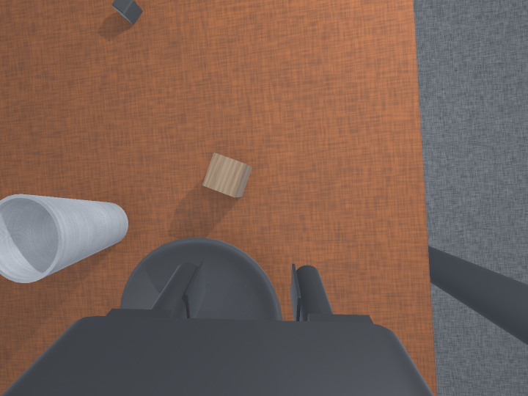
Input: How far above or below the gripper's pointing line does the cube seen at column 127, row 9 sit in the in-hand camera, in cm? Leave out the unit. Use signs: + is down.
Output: -20
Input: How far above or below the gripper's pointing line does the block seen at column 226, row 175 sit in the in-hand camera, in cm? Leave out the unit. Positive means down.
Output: -4
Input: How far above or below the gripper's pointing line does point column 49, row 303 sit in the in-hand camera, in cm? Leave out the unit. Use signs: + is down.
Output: 13
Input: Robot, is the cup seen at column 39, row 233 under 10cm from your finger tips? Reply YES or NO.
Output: NO.
